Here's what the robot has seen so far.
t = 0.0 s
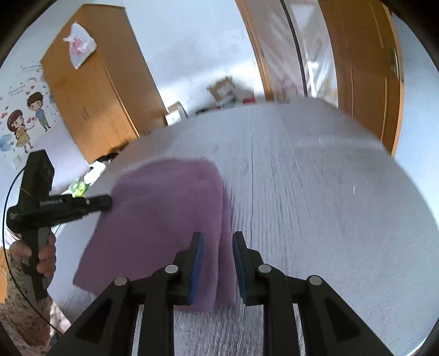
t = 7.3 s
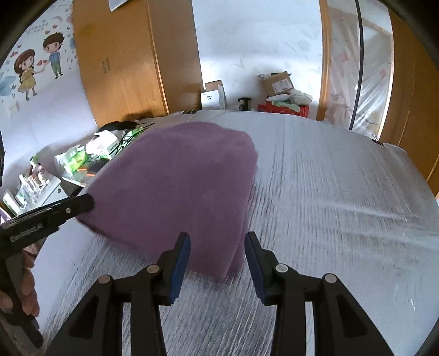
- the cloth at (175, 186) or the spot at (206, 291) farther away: cloth at (175, 186)
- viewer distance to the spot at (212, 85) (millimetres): 1155
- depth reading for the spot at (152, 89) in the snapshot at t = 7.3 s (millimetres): 780
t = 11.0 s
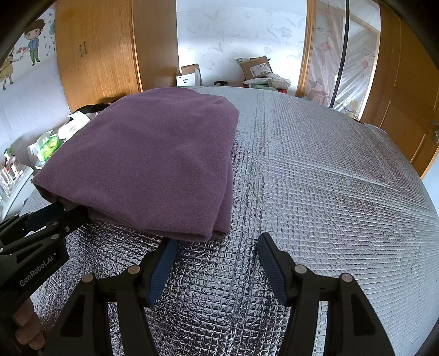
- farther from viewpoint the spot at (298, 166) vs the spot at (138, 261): spot at (298, 166)
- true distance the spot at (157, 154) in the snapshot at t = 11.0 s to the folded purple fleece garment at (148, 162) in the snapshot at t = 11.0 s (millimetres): 10
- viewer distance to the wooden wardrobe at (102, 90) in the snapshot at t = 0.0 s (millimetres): 826
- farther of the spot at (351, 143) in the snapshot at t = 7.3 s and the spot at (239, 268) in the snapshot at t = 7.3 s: spot at (351, 143) in the snapshot at t = 7.3 s
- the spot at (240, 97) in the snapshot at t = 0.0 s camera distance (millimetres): 1118
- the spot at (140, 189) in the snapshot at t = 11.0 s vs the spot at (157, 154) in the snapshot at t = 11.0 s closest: spot at (140, 189) in the snapshot at t = 11.0 s
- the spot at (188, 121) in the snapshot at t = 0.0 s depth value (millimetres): 605
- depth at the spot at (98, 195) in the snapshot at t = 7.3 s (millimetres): 163
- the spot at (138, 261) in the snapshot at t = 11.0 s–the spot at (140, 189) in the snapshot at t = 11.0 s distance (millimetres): 56
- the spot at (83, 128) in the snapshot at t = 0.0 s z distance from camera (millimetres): 1049
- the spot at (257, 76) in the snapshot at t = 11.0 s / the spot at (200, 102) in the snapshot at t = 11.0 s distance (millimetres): 997
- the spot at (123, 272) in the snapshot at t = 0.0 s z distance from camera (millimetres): 143
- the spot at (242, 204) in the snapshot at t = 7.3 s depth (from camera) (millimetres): 154
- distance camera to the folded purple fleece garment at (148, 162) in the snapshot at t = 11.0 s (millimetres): 124
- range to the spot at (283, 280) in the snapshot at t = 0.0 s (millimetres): 66
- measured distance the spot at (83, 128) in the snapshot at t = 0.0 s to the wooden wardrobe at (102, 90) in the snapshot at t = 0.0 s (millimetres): 451
